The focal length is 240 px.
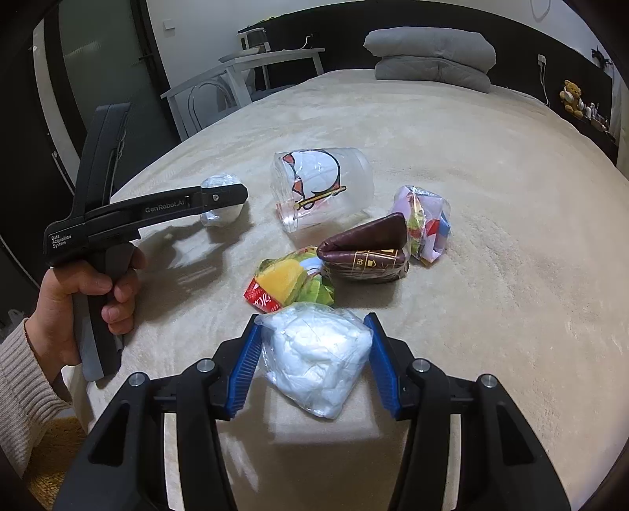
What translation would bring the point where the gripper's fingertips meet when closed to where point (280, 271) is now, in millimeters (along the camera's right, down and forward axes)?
(-22, -29, 30)

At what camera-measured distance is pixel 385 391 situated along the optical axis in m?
0.073

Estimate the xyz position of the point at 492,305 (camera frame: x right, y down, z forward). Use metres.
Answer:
(0.122, 0.030, 0.127)

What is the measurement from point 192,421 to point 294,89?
116.0 cm

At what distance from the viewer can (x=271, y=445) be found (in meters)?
0.100

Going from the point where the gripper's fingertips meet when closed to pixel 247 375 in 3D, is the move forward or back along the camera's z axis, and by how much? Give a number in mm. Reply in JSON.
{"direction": "back", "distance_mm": 44}

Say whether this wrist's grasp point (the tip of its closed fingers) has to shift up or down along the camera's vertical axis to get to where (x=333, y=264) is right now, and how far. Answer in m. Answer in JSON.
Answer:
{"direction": "up", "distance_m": 0.035}

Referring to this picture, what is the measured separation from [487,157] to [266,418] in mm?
374

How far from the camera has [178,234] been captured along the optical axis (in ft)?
0.801

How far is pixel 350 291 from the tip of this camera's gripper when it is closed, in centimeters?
4.6

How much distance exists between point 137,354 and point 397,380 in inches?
7.50

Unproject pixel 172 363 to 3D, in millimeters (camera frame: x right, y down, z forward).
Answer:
(-100, 74, 141)

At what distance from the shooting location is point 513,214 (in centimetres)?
17.1

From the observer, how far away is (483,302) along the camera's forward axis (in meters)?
0.130

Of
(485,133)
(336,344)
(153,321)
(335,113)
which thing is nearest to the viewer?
(336,344)

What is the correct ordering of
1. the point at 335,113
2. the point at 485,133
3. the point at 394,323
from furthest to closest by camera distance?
the point at 335,113 → the point at 485,133 → the point at 394,323

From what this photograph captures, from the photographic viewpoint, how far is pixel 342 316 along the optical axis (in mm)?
105

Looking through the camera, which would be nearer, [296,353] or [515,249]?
[296,353]

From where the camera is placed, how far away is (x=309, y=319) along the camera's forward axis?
0.103 m

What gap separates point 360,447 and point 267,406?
5.6 cm

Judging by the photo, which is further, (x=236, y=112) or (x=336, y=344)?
(x=236, y=112)

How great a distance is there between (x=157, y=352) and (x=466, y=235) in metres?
0.263

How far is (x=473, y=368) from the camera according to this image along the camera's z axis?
104 mm

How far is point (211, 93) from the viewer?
1222mm

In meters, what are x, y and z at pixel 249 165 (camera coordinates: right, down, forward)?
(-0.090, -0.138, 0.323)

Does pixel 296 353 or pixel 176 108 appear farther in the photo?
pixel 176 108

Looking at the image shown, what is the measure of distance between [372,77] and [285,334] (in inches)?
55.47
